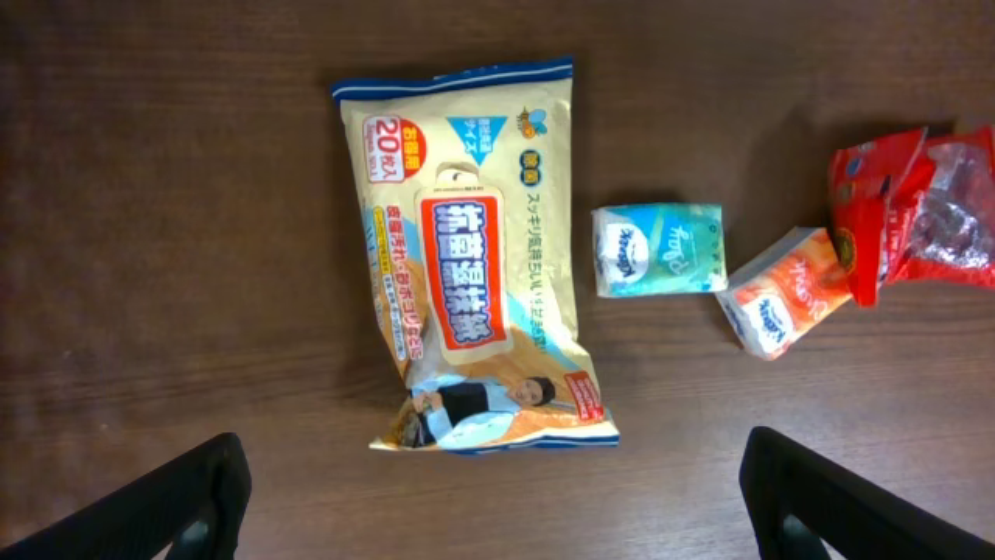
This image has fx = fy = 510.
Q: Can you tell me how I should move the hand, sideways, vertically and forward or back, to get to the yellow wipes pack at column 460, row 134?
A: 2.0 cm left, 2.3 cm up and 21.3 cm forward
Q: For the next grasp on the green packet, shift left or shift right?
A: right
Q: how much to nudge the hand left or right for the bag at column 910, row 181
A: 24.1 cm right
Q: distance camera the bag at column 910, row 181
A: 29.1 cm
